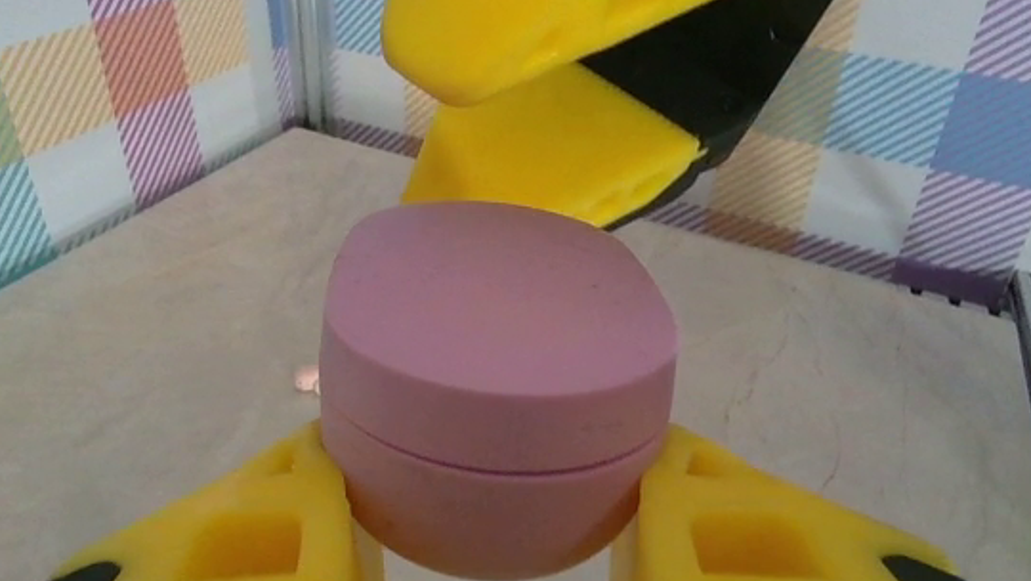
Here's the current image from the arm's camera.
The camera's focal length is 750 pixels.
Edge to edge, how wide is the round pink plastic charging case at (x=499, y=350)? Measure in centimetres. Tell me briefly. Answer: Somewhere near 3.5 centimeters.
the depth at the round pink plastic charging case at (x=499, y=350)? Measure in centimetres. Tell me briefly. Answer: 7.1 centimeters or so.
